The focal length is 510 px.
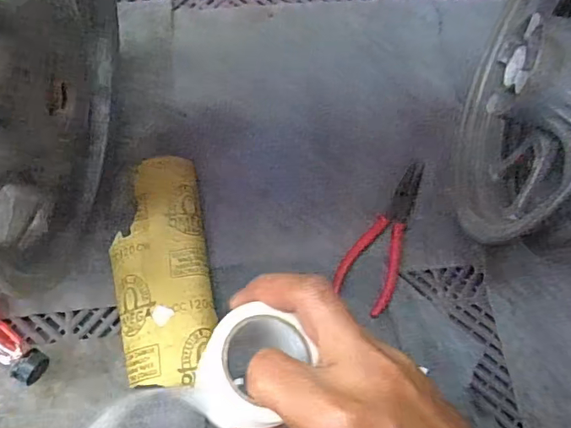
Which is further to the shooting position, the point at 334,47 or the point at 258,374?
the point at 334,47

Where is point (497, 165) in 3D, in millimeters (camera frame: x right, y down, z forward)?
(245, -56, 590)

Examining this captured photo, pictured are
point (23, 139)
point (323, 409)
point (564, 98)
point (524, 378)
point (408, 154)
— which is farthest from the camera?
point (408, 154)

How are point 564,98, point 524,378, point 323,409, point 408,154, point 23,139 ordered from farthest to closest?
point 408,154 > point 524,378 > point 564,98 > point 23,139 > point 323,409

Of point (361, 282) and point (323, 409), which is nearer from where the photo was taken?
point (323, 409)

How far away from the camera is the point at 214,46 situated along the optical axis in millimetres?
647

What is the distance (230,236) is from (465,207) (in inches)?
10.27

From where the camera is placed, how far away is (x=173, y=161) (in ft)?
1.766

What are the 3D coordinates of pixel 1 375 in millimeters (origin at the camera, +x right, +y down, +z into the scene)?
(-272, 154, 481)

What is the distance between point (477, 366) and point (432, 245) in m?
0.136

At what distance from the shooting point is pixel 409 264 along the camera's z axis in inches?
22.58

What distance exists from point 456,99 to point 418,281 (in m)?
0.243

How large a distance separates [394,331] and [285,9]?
44.3 centimetres

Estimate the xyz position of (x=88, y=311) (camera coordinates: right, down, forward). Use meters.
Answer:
(-0.204, 0.100, 0.520)

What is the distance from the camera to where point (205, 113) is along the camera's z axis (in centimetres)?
60.5

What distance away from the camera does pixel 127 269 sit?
19.66 inches

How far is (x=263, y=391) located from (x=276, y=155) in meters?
0.409

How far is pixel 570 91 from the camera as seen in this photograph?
1.477 feet

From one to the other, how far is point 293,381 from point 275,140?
0.421 meters

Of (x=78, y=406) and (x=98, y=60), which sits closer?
(x=78, y=406)

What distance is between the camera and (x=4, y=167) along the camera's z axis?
361 millimetres

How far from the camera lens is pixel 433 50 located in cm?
68.8

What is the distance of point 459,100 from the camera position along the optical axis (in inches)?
25.31
